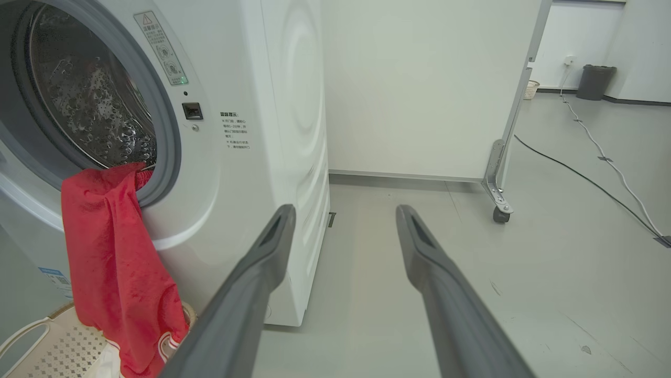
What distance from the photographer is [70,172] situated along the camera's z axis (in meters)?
0.454

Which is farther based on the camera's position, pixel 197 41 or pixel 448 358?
pixel 197 41

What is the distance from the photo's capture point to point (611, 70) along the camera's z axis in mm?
3473

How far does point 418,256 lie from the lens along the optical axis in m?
0.087

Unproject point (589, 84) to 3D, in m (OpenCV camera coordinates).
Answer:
(3.936, -1.867, 3.679)

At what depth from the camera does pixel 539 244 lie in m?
0.741

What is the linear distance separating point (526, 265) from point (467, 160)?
39.0 centimetres

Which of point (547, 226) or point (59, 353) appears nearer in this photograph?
point (59, 353)

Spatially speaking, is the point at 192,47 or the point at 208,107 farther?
the point at 208,107

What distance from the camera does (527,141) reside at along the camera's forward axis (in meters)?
1.494

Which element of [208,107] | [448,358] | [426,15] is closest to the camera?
[448,358]

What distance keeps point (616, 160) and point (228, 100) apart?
69.49 inches

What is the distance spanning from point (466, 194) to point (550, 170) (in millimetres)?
506

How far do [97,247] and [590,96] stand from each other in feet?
18.882

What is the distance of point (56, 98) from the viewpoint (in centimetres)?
42.8

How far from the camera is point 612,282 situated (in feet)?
1.982

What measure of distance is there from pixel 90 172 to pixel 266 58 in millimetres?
392

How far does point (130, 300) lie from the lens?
1.360 ft

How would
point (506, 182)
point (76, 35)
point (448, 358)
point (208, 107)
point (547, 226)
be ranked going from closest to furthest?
point (448, 358)
point (208, 107)
point (76, 35)
point (547, 226)
point (506, 182)

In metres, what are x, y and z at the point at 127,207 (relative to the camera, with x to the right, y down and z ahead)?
(-0.326, 0.000, 0.409)

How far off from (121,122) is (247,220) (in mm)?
358

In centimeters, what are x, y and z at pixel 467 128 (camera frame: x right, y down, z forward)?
(44.5, -25.9, 83.1)

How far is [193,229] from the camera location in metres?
0.417
